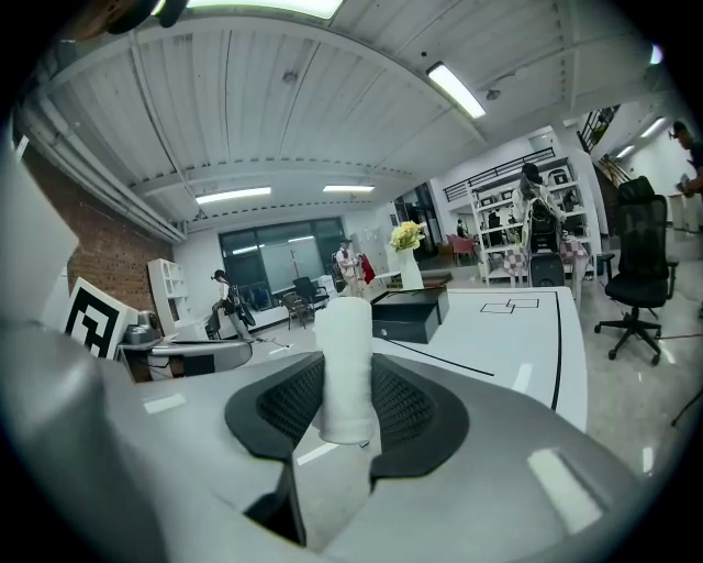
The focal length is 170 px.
**depth from camera for pixel 386,272
Answer in feet. Just the number.**
16.3

**Q: distance between pixel 221,143 and the box @ 408,312 in feet? Just the number.**
8.9

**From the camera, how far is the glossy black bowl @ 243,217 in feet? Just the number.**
not in view

